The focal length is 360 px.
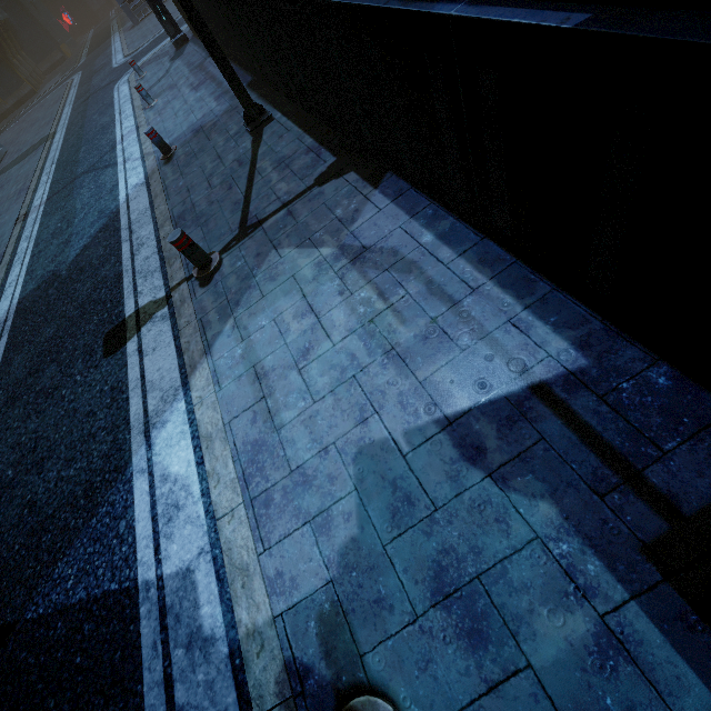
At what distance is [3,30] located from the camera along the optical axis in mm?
31266

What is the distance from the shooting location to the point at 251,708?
220 cm

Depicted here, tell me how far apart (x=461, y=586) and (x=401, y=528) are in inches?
18.2

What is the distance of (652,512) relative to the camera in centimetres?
188

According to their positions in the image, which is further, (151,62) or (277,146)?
(151,62)

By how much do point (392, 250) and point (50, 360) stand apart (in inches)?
219

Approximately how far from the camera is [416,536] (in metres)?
2.28

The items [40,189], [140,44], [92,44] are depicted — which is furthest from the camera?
[92,44]

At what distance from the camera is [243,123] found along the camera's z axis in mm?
6852

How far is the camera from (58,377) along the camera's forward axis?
515 cm

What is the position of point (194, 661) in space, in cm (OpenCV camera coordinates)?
(-111, 211, 245)

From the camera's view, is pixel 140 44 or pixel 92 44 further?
pixel 92 44

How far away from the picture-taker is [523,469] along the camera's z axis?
2213 mm

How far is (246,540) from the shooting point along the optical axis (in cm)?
271

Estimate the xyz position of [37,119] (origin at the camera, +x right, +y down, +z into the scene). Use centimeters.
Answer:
(-1919, -1424, 2144)

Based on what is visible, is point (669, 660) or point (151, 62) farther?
point (151, 62)

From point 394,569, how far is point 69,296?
728cm

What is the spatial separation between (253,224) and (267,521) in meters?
3.94

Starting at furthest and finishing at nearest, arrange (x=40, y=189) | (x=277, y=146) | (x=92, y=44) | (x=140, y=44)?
(x=92, y=44) → (x=140, y=44) → (x=40, y=189) → (x=277, y=146)

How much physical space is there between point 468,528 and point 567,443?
800 millimetres

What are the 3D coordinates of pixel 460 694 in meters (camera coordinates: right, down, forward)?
(0.54, 1.75, 1.83)

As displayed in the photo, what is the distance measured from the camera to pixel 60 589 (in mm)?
3232

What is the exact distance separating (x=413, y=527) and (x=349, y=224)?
3234 millimetres
